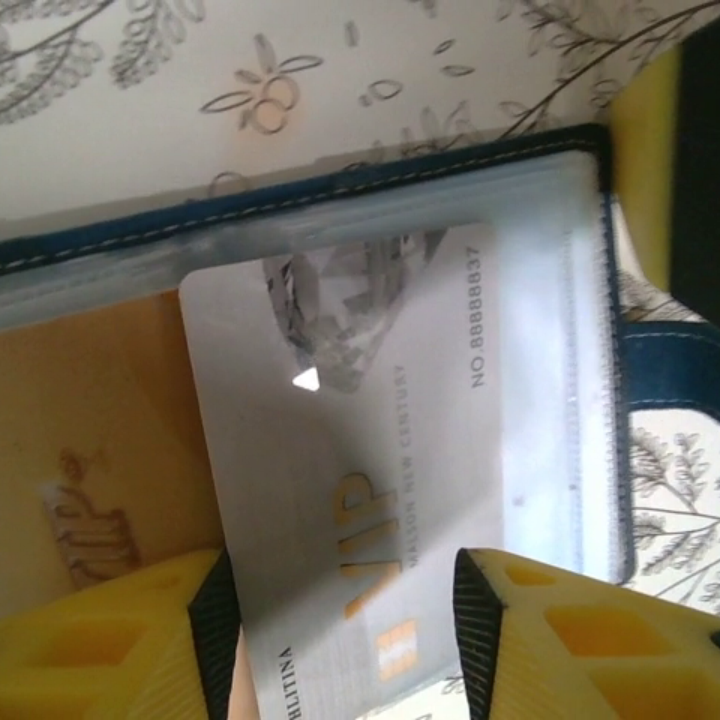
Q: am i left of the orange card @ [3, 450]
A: no
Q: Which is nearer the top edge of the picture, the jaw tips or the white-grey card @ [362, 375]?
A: the white-grey card @ [362, 375]
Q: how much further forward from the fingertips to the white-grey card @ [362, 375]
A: about 14 millimetres
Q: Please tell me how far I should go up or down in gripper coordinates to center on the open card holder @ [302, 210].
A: up 53 millimetres
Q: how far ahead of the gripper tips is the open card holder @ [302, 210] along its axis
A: about 23 millimetres
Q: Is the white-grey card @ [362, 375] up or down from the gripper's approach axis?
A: up
